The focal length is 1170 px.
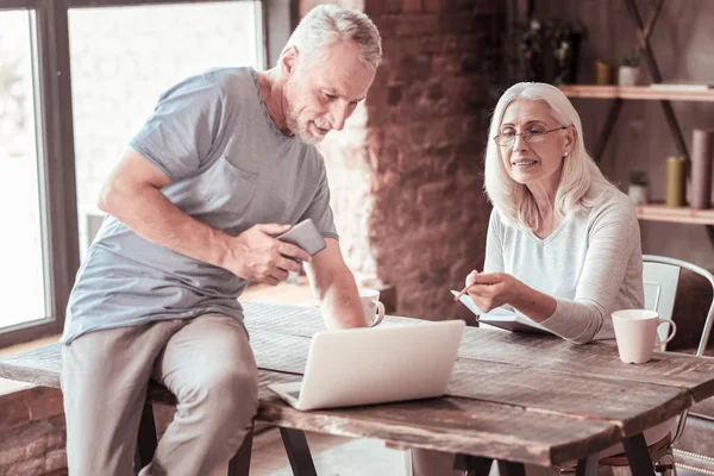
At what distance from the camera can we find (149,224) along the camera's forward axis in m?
2.39

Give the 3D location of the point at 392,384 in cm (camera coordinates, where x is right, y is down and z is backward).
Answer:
(7, 28, -227)

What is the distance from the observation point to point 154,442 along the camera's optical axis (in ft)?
8.93

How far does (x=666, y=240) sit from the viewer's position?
522cm

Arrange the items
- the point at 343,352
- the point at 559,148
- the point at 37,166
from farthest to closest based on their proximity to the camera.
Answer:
1. the point at 37,166
2. the point at 559,148
3. the point at 343,352

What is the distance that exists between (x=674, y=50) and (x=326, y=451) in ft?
7.47

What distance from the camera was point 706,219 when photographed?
15.5ft

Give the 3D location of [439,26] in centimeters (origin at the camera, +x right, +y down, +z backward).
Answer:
(35, -89, -494)

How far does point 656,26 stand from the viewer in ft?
16.6

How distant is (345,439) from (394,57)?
1.54 metres

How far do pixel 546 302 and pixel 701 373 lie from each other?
375 millimetres

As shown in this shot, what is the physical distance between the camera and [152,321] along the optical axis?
2.46 meters

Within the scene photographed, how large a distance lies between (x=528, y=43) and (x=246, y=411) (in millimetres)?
3087

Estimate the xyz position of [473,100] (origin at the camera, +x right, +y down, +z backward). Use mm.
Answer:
(506, -600, -5109)

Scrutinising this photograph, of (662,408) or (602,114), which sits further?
(602,114)

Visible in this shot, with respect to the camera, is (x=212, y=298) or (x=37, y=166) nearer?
(x=212, y=298)

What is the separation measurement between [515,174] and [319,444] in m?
1.70

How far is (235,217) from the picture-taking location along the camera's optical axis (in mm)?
2529

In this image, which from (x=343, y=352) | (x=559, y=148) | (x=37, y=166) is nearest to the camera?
(x=343, y=352)

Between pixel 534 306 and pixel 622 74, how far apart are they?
2.56 metres

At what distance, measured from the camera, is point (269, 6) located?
15.7 feet

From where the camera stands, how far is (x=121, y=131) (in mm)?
4328

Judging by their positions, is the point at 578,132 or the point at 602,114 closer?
the point at 578,132
